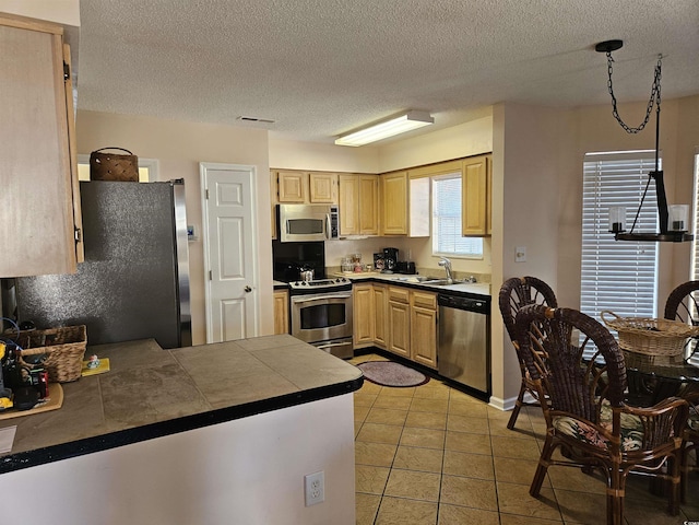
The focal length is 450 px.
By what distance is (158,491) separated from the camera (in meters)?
1.42

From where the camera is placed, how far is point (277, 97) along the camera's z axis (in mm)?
3236

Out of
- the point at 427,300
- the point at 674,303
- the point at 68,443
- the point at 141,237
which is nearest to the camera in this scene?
the point at 68,443

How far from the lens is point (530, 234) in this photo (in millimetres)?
3654

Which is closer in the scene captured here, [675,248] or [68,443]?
[68,443]

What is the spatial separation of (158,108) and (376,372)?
3089 millimetres

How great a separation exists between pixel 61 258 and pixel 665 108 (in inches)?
164

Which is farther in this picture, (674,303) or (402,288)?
(402,288)

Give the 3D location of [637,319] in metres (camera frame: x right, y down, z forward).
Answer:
(1.73, 0.34, 2.71)

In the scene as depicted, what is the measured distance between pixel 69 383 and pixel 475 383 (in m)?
3.09

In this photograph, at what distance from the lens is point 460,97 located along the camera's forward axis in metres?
3.32

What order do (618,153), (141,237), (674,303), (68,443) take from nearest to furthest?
(68,443)
(141,237)
(674,303)
(618,153)

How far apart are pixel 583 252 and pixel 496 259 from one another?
862 mm

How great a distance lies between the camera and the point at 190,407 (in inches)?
56.8

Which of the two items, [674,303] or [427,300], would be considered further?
[427,300]

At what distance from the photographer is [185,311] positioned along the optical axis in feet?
8.16

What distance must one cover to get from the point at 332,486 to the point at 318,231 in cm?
351

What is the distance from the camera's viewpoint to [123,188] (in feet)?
7.50

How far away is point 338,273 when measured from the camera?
5516 mm

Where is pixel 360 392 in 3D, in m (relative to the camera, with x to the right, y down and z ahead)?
(0.10, 1.16, 4.04)

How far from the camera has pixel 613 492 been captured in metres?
2.02

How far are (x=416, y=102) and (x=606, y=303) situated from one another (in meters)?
2.29

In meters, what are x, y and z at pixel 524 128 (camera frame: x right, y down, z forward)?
(1.38, -1.06, 3.56)
